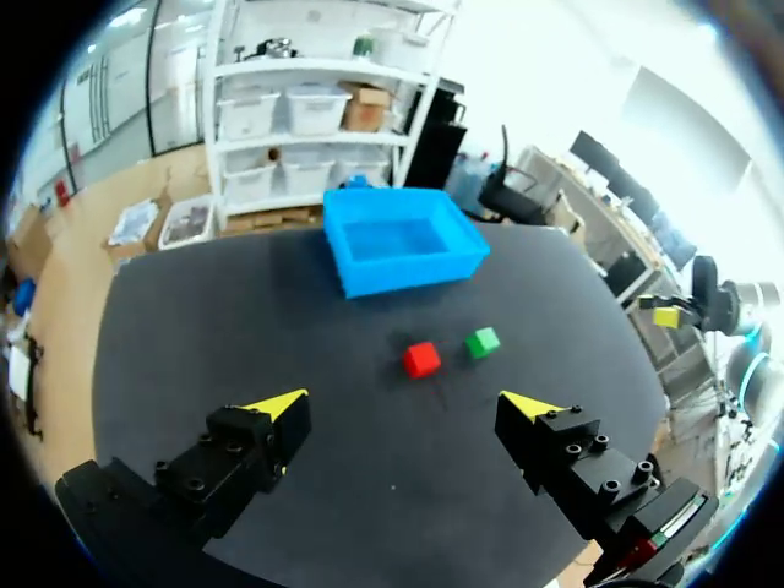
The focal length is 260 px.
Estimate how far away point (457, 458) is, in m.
0.256
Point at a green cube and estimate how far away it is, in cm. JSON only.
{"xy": [483, 342], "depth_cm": 33.0}
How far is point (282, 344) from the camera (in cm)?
28.3
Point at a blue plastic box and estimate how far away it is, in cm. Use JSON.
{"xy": [396, 238], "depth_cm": 44.8}
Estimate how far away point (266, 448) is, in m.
0.066
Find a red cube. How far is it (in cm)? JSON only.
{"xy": [420, 360], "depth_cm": 29.0}
